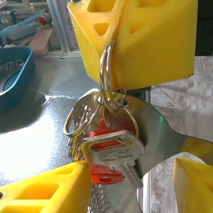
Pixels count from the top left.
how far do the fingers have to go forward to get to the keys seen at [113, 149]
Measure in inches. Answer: Moving straight along its axis, the tool tip reaches the level of the keys seen at [113, 149] after 0.7 inches.
